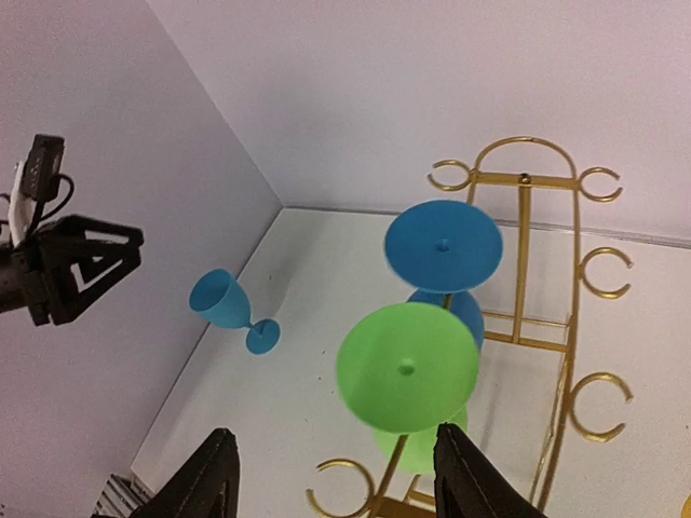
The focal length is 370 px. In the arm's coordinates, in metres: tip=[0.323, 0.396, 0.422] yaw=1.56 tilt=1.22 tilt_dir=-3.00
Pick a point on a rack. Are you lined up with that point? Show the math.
Rack: pixel (378, 501)
Spot straight below the gripper: (463, 504)
Offset right in the image ≈ -0.015 m
Offset up in the image ≈ -0.008 m
Image right, in the arm's axes = (cos(yaw), sin(yaw)) = (cos(1.56), sin(1.56)) = (0.011, 1.000)
Image up, in the arm's axes = (-sin(yaw), cos(yaw)) = (-1.000, 0.011)
Move = offset right × image right + offset up × image up = -0.015 × (0.011, 1.000) + (-0.008) × (-1.000, 0.011) = (0.008, -0.015) m
Target = tip + move = (0.323, 0.396) + (0.008, -0.015) = (0.331, 0.381) m
Length of the move = √(0.008² + (-0.015)²) = 0.017 m
Lined up (within 0.02 m)? 0.017 < 0.02, so yes
